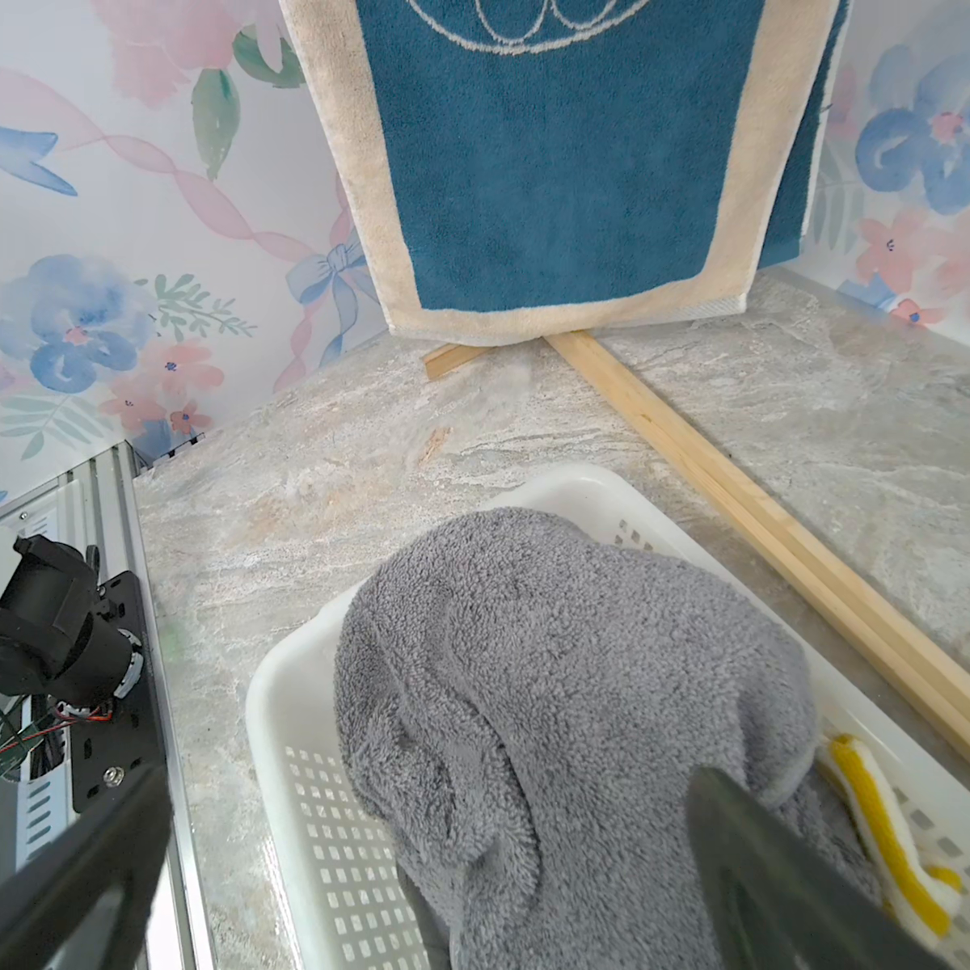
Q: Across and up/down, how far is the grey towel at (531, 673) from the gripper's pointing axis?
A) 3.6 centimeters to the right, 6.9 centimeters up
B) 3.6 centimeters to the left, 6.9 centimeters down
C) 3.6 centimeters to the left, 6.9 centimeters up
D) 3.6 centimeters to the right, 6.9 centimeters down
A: D
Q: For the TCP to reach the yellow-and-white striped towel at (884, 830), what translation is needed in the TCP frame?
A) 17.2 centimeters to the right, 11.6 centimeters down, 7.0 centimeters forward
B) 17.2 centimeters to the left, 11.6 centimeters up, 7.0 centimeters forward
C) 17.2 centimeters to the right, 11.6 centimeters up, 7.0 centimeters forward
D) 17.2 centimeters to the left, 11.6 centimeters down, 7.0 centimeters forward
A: A
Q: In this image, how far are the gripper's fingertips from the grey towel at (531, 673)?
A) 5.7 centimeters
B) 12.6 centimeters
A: B
